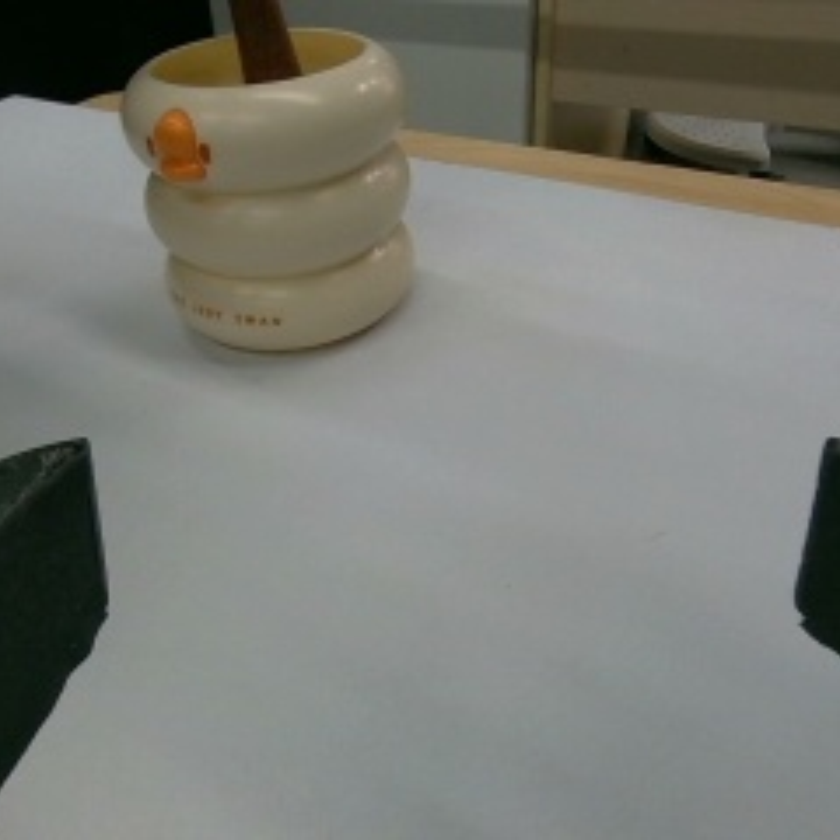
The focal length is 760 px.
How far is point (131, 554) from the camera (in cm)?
22.3
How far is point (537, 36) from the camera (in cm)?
137.4
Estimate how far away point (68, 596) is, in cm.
8.0
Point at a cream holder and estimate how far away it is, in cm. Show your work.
Position in the image: (278, 183)
Edges: (260, 85), (282, 346)
Size in the image = √((282 − 260)² + (346 − 85)²) = 262 px
True size ≈ 9.1 cm
Depth = focal length × true size ÷ size in the image = 760 × 9.1 ÷ 262 = 26.4 cm
